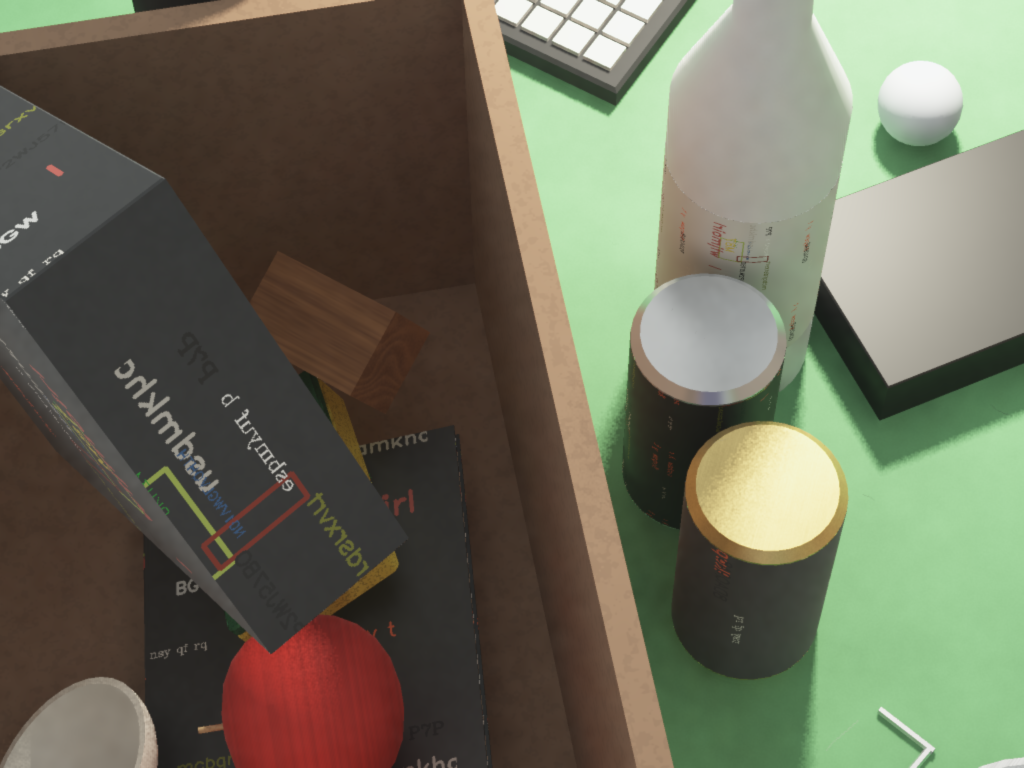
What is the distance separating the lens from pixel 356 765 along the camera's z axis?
0.864 meters

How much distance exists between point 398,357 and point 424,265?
0.378 feet

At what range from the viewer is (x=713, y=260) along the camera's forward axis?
0.959 meters

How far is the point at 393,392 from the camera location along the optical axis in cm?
97.2

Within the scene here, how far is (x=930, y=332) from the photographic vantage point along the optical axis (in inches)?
40.95

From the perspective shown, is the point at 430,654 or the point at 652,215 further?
the point at 652,215

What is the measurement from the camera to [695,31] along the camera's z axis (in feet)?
3.861

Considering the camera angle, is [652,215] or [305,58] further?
[652,215]

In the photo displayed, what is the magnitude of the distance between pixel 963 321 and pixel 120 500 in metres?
0.417

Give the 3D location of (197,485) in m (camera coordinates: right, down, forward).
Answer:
(-0.104, 0.034, 0.736)

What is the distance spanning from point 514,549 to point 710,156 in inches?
8.59

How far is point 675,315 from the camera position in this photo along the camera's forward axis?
93.9 cm

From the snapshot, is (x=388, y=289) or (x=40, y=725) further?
(x=388, y=289)

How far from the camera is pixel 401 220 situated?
1036mm

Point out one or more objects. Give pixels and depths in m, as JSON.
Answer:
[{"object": "box", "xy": [172, 383], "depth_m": 0.721}, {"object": "ball", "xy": [920, 103], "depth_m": 1.102}]

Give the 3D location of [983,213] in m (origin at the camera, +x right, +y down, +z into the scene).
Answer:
(0.229, -0.083, 1.075)

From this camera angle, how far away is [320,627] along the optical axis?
34.60 inches

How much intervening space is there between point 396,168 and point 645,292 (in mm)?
157
